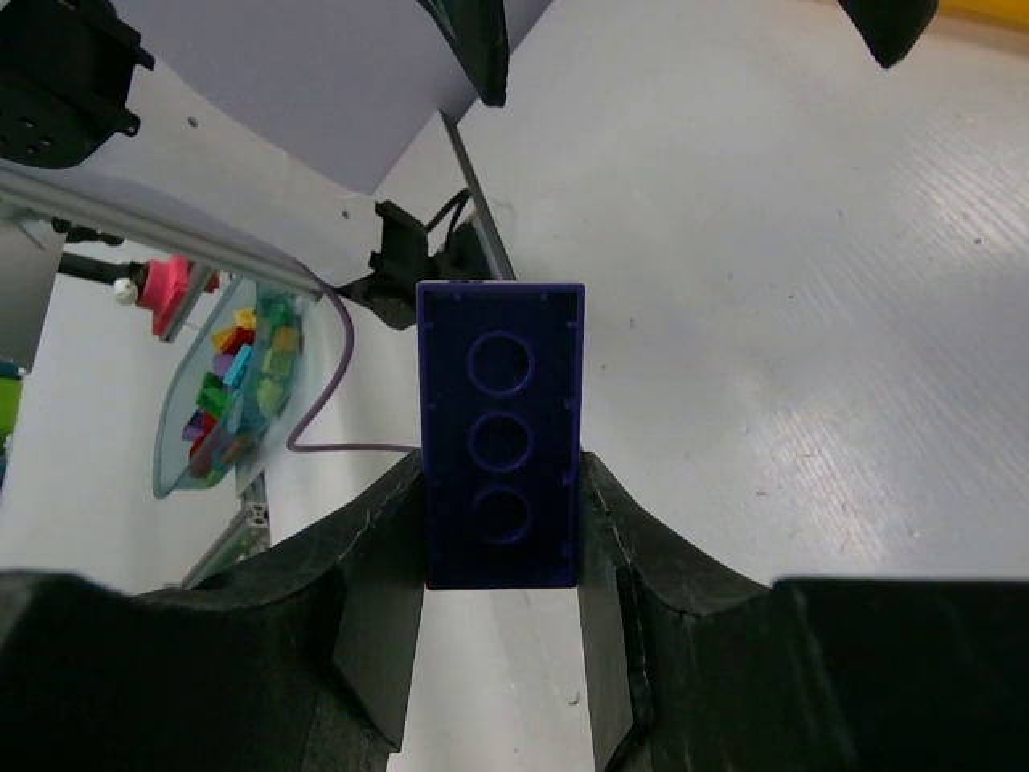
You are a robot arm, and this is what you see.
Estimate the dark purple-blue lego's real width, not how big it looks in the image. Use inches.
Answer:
1.2 inches
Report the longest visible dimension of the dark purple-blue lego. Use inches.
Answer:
2.5 inches
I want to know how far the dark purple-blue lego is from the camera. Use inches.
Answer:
4.8 inches
